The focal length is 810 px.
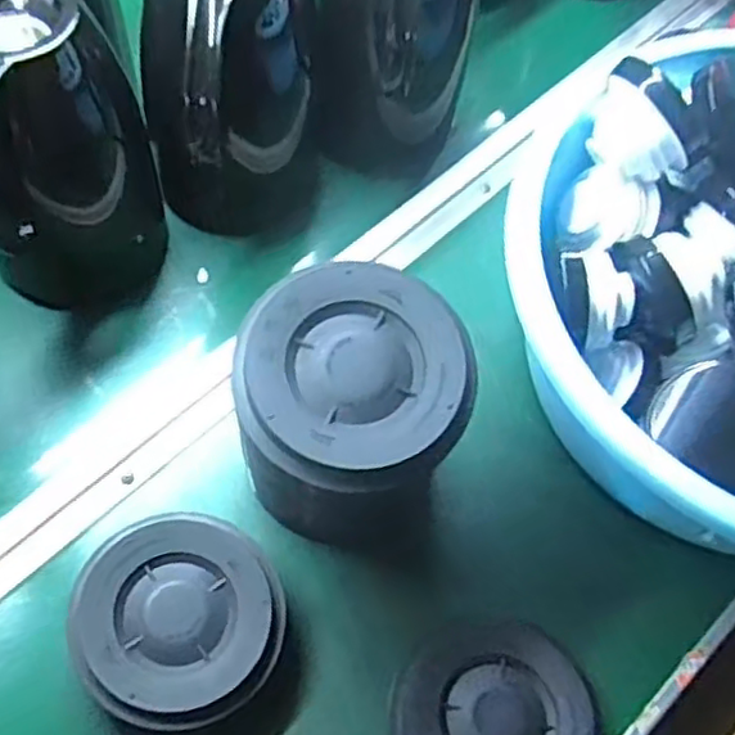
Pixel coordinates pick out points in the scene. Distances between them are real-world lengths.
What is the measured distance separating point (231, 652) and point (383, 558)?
11.8 cm

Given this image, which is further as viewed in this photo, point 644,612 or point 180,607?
point 644,612

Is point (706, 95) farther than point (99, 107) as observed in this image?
Yes

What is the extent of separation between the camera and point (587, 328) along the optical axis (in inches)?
19.12

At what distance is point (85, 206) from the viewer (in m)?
0.527

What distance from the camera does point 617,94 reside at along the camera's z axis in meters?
0.520

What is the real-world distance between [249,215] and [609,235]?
260 mm

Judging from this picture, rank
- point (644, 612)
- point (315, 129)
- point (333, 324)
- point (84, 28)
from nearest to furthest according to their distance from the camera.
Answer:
point (333, 324) < point (84, 28) < point (644, 612) < point (315, 129)

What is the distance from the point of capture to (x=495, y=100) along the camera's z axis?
884 mm

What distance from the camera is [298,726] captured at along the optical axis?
0.460 m

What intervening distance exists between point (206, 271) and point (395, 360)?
0.250 m

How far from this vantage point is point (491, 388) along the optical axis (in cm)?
56.9

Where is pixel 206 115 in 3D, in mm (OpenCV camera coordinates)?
(-95, -146, 483)

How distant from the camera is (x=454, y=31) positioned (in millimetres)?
594

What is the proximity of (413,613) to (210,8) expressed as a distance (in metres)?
0.371

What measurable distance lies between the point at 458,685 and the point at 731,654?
1.354 feet

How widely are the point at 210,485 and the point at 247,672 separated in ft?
0.460

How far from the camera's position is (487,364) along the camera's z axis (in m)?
0.582

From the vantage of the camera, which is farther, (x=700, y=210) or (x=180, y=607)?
(x=700, y=210)

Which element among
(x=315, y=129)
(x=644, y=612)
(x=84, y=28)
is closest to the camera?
(x=84, y=28)

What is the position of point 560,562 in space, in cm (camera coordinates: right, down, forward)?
(12.6, 12.8, 52.8)

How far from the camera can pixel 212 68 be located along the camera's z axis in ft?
1.554

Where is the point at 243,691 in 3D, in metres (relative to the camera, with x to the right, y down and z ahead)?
(-0.069, 0.180, 0.430)
